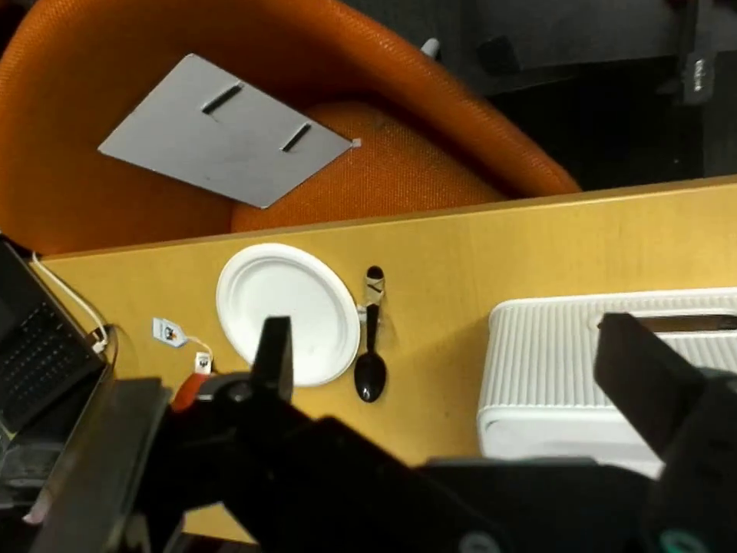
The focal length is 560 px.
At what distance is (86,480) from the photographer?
8.8cm

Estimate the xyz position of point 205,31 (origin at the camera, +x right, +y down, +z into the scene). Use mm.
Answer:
(-190, -285, 651)

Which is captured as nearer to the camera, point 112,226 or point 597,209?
point 597,209

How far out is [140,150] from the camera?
2.599ft

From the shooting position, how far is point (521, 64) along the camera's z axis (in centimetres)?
47.0

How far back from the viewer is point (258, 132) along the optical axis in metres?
0.839

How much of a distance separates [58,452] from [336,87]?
654mm

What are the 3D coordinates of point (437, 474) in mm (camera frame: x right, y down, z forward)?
(11, 33, 93)

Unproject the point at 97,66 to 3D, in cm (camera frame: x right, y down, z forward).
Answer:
(-31.6, -24.5, 64.7)

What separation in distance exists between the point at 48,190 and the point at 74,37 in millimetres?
234

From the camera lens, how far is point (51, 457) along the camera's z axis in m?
0.752

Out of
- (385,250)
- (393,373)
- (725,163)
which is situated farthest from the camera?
(725,163)

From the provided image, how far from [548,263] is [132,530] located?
18.41 inches

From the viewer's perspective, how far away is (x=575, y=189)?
25.68 inches

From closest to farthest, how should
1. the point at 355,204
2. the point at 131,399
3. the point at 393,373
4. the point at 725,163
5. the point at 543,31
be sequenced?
the point at 131,399
the point at 543,31
the point at 393,373
the point at 355,204
the point at 725,163

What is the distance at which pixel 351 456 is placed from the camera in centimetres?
8.9

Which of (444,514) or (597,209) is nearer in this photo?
(444,514)

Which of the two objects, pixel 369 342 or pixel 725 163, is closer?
pixel 369 342

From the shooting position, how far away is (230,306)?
0.637 m

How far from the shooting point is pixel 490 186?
2.750 ft

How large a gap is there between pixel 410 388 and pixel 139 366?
14.94 inches

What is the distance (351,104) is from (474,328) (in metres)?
0.488

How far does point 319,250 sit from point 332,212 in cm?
38.9
